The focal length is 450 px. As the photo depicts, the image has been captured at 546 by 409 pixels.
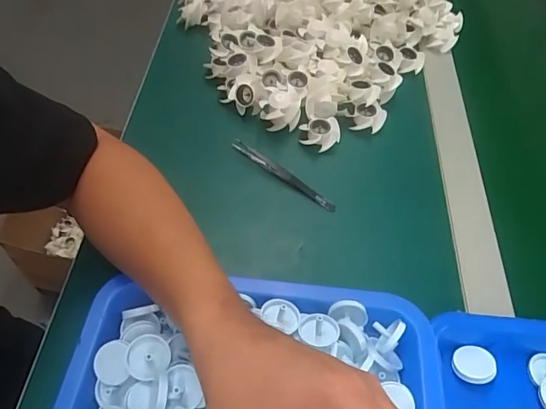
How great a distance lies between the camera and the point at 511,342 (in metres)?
0.360

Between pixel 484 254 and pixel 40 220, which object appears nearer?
pixel 484 254

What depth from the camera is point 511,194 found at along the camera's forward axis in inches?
62.58

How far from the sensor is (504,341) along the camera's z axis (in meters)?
0.358

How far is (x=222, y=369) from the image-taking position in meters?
0.226

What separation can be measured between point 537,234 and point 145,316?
5.419 feet

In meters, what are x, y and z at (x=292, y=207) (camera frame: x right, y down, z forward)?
(0.019, 0.003, 0.440)

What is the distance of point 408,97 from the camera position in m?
0.551

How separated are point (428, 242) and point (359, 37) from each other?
0.928 feet

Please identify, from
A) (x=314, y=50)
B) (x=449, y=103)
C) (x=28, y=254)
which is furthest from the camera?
(x=28, y=254)

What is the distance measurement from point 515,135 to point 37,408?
149.3 centimetres

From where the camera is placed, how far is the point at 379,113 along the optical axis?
1.653 feet

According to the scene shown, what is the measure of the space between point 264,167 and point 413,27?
295mm

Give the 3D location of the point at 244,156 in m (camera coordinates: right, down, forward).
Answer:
(-0.031, -0.052, 0.489)

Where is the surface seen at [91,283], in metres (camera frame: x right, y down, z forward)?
(-0.150, 0.065, 0.374)

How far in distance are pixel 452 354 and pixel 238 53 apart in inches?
15.84

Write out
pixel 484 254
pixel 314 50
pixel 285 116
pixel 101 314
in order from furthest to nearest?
pixel 484 254 > pixel 314 50 > pixel 285 116 > pixel 101 314

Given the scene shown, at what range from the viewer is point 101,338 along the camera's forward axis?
351mm

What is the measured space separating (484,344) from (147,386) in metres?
0.261

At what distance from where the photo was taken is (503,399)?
33.9 cm

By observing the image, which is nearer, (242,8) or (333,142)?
(333,142)

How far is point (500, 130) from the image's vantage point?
145.0 centimetres

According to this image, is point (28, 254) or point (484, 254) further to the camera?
point (28, 254)
